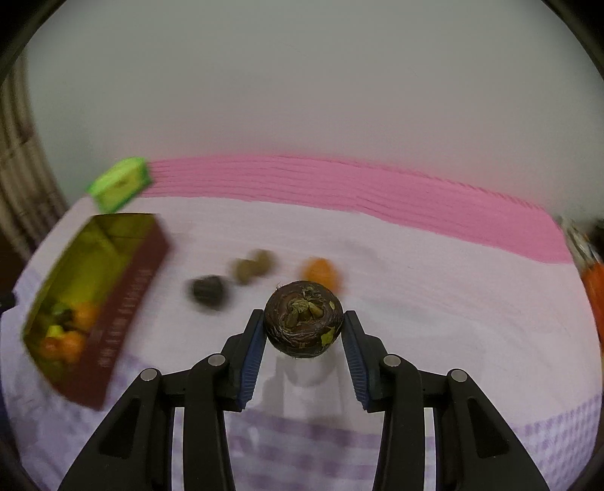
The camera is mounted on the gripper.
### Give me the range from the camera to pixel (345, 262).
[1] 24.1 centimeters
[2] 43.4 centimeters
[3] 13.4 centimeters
1

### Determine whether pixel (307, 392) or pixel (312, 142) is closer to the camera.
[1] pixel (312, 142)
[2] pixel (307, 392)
2

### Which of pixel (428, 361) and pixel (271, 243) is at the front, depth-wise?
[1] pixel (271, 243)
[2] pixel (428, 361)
2

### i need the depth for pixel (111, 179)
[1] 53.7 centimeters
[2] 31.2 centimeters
2

